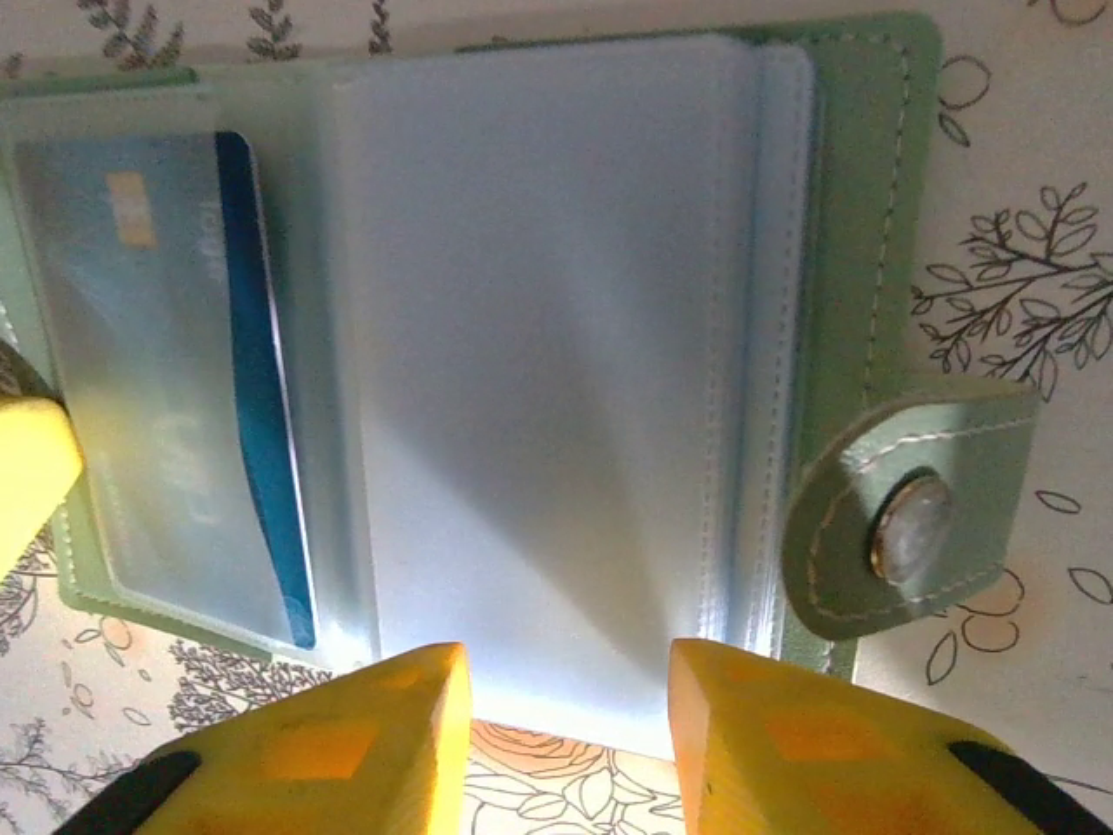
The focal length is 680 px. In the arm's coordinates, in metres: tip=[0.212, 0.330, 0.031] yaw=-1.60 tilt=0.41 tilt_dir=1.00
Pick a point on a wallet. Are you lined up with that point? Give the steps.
Wallet: at (539, 383)
Where the gripper would land: (598, 629)
Gap right in the picture ≈ -0.008 m
Gap up in the picture ≈ 0.039 m
Picture right, in the arm's axes = (cos(yaw), sin(yaw)) = (cos(-1.60), sin(-1.60)) = (-0.029, -1.000)
Picture up, in the arm's axes = (-sin(yaw), cos(yaw)) = (1.000, -0.029)
Move = gap right × picture right + gap up × picture up = -0.008 × (-0.029, -1.000) + 0.039 × (1.000, -0.029) = (0.039, 0.007) m
Target = tip + move = (0.212, 0.330) + (0.039, 0.007) = (0.251, 0.337) m
Length of the move = √(0.039² + 0.007²) = 0.040 m
Lined up (within 0.02 m)? 0.040 ≥ 0.02, so no
